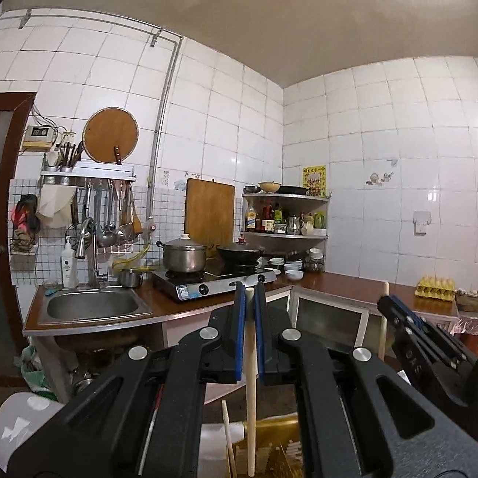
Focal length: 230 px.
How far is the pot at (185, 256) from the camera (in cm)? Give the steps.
True size ≈ 24.8 cm
Opposite edges: (162, 260), (206, 248)
Size in pixels = √((206 − 162)² + (260 − 248)²) = 46 px
Distance = focal length × true size / size in pixels = 230 × 24.8 / 46 = 124.0 cm
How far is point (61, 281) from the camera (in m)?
0.962
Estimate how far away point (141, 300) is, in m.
0.983
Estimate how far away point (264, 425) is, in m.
0.213
